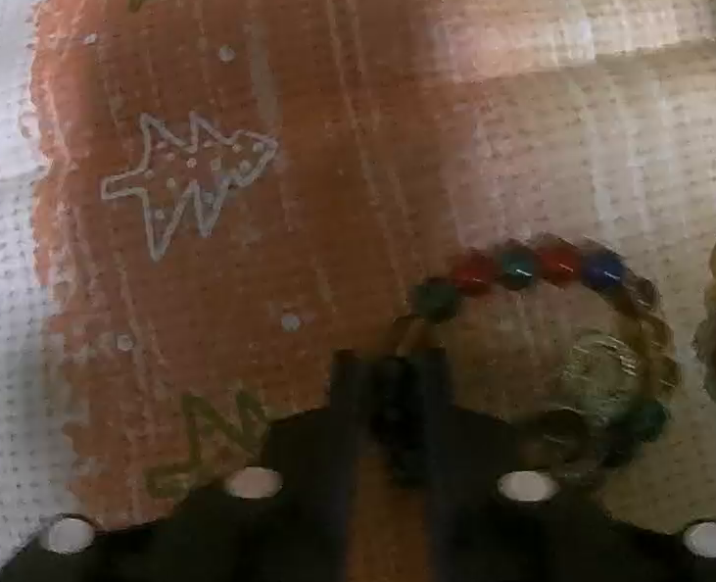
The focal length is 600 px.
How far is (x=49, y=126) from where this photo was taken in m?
0.136

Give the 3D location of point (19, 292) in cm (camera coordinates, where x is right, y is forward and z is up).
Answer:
(-8.2, 13.0, -0.2)

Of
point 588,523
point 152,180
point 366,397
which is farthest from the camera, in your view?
point 152,180

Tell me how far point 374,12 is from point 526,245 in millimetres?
67

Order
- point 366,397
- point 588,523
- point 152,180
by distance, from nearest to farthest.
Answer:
point 588,523 → point 366,397 → point 152,180

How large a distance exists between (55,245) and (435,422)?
9.7cm

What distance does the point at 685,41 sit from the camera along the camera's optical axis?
0.411ft

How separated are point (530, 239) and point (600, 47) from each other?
5.2cm

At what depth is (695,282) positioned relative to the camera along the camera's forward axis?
11.9cm

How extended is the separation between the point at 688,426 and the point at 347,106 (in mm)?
105

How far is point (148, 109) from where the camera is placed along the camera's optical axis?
134mm

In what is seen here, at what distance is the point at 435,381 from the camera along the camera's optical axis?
107 millimetres

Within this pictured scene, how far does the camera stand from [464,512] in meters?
0.077

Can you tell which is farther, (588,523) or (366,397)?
(366,397)

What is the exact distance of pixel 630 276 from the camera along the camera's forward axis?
12.0 cm

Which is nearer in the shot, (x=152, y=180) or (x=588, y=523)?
(x=588, y=523)

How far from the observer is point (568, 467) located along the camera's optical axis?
116 millimetres

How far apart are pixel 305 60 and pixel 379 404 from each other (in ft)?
0.261

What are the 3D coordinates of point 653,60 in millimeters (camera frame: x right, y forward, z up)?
(72, 126, 55)

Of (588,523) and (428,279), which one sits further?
(428,279)

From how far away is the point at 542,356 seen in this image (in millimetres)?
120

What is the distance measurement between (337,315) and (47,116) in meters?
0.091

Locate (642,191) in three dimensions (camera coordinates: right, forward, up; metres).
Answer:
(0.063, 0.122, 0.021)
